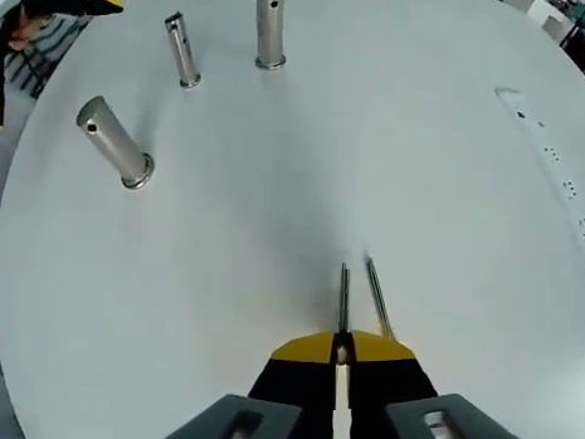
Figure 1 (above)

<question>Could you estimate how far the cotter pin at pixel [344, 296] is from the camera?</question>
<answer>Looks like 0.132 m.</answer>
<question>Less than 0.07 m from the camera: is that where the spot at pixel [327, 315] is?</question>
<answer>No</answer>
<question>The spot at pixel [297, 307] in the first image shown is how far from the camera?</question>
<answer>Its depth is about 0.131 m.</answer>
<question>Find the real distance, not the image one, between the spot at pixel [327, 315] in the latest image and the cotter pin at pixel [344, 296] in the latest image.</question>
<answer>approx 0.013 m</answer>
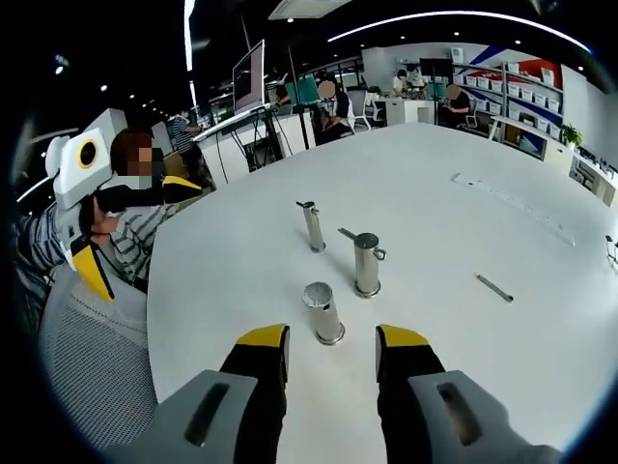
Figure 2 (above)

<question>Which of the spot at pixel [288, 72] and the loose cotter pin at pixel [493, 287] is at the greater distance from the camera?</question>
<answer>the spot at pixel [288, 72]</answer>
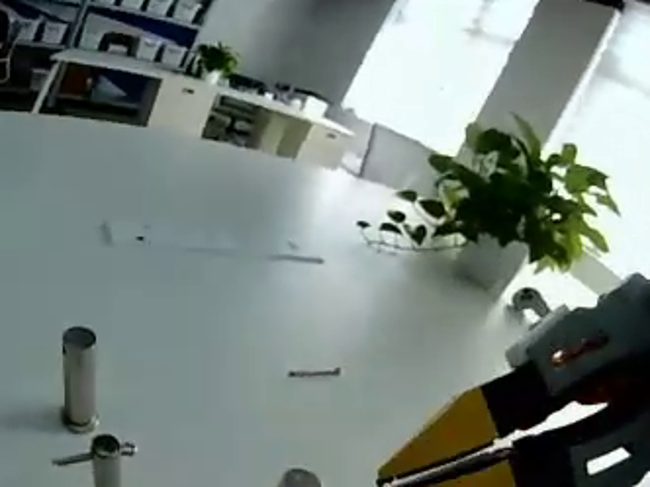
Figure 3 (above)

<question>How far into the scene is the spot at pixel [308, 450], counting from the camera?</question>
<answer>Its depth is about 0.261 m.</answer>
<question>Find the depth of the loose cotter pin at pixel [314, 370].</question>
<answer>That's 0.350 m.</answer>
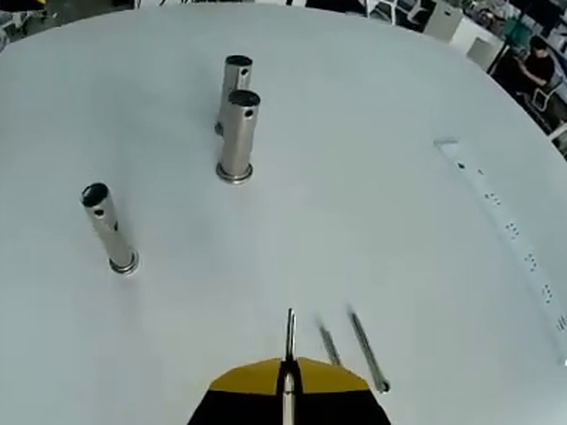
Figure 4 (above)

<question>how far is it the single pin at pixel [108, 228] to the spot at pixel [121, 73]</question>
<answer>Roughly 0.244 m.</answer>
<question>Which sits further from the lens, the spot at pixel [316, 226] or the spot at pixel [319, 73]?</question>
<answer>The spot at pixel [319, 73] is further away.</answer>
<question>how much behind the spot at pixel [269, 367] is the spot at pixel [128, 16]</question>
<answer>My estimate is 0.281 m.</answer>
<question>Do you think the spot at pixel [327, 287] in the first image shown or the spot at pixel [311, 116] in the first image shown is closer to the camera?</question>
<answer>Closer: the spot at pixel [327, 287] in the first image shown</answer>
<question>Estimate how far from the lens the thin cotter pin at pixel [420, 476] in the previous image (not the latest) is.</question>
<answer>Roughly 0.132 m.</answer>
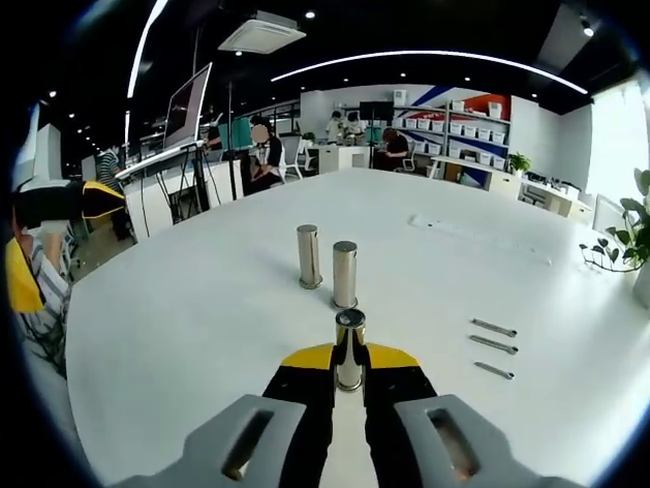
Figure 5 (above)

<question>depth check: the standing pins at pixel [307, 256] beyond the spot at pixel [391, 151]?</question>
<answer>No</answer>
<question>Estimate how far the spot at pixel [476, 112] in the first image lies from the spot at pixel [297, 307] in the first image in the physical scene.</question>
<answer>About 0.223 m, straight-line.</answer>
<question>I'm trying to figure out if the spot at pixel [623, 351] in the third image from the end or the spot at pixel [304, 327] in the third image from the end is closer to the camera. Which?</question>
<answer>Pretty sure it's the spot at pixel [623, 351] in the third image from the end.</answer>
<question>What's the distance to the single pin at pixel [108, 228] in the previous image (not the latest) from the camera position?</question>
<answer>0.122 m, roughly.</answer>
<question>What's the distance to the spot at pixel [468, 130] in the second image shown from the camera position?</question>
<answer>It's about 2.717 m away.</answer>
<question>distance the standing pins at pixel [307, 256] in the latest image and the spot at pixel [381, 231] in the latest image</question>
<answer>Estimated: 0.178 m.</answer>
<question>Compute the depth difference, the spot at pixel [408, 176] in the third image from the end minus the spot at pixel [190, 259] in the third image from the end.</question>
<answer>It's 1.383 m deeper.</answer>
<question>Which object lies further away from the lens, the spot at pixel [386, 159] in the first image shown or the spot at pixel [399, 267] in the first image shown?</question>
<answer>The spot at pixel [386, 159] in the first image shown lies farther out.</answer>
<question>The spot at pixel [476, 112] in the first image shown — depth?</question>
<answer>I'd estimate 0.185 m.</answer>
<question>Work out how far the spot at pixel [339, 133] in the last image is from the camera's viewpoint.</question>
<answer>About 4.306 m from the camera.</answer>
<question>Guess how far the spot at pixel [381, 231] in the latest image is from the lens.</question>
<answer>Looks like 0.349 m.</answer>
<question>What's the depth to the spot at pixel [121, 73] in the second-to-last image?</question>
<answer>Its depth is about 0.273 m.</answer>
